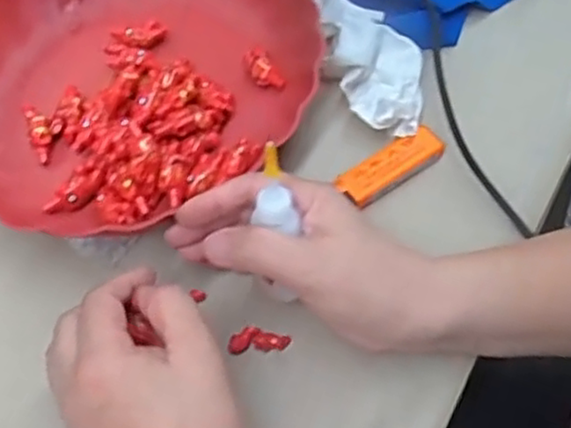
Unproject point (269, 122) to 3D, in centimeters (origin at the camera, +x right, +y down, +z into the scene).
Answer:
(-1.0, -6.1, 44.3)

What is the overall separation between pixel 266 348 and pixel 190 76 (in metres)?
0.190

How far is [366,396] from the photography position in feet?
1.196

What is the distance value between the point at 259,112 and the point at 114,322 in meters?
0.187

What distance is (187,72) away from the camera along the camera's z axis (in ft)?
1.485

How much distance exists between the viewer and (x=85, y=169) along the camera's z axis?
41.3 cm

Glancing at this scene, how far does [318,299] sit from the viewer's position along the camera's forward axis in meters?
0.314

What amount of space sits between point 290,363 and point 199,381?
76 mm

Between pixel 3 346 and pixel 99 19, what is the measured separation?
240 millimetres

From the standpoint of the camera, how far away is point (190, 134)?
0.420 metres

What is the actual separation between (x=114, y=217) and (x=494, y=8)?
0.300 m

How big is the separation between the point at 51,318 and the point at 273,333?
132mm

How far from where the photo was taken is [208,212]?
0.351 metres

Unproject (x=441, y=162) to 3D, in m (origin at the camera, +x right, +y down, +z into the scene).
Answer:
(0.096, -0.032, 0.412)

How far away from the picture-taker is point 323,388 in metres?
0.367

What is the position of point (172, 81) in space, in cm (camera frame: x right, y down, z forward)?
(-7.4, -8.8, 44.6)

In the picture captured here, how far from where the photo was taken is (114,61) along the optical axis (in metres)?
0.466

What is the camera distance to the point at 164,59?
18.34 inches
